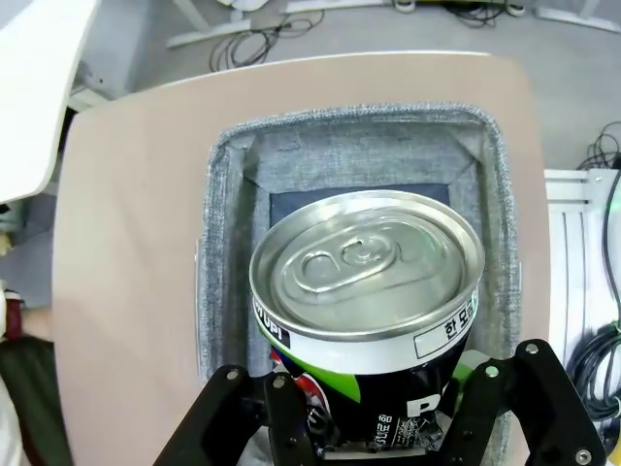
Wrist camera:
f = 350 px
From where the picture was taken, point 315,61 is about 0.343 meters away.
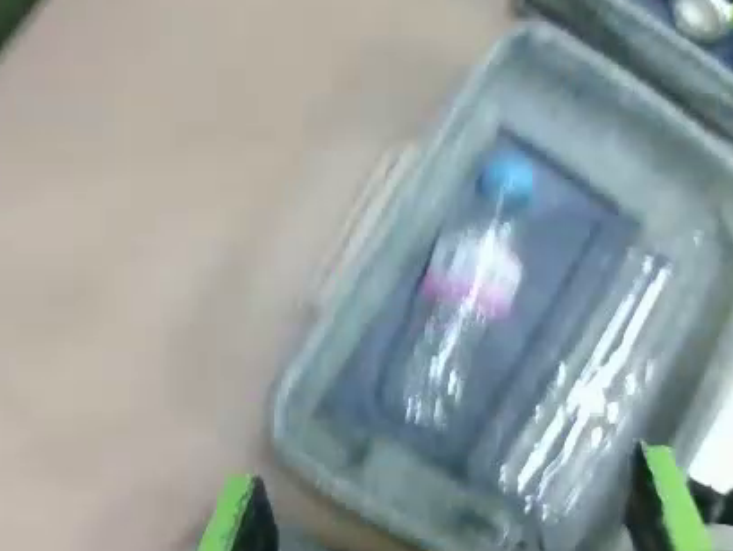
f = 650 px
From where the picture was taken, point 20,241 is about 0.416 meters away.
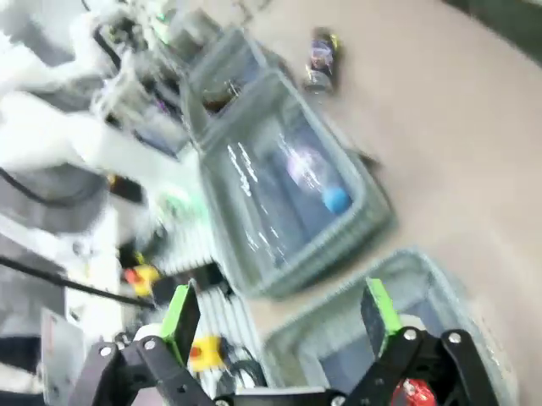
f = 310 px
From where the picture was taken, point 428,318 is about 0.298 meters away.
